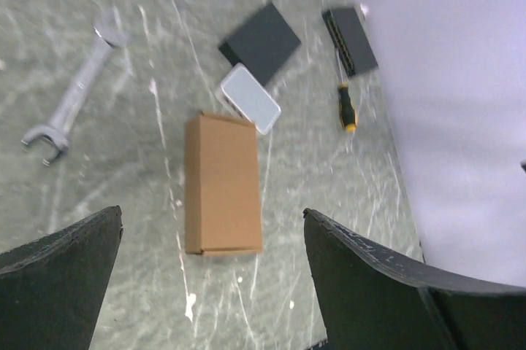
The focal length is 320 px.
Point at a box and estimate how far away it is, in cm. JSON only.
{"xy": [221, 165], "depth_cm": 41.1}
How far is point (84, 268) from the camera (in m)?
0.110
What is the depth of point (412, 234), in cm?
72.1
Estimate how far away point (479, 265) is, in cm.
68.7
